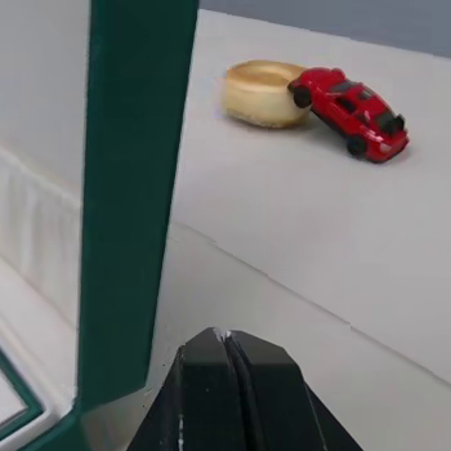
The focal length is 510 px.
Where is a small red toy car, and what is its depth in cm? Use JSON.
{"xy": [344, 103], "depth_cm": 37.6}
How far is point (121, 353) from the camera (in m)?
0.16
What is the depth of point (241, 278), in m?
0.29
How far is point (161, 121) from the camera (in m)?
0.12
